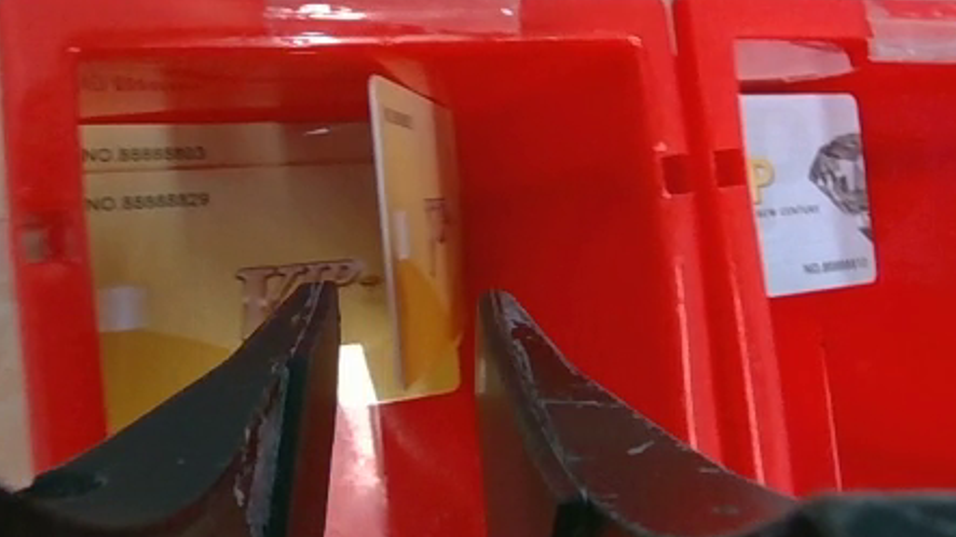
Tell me if the tool tip is pointed at the red tray @ [560, 195] with no more than 0.02 m of miss.
no

Which way is the silver-grey card @ [808, 195] from the gripper, left or right?
right

How far ahead of the fingertips is the red tray @ [560, 195], measured along the gripper's pointing direction? I need it in m.
0.046

The gripper tips — how far from the gold card @ [415, 216]? I need it in m.
0.044

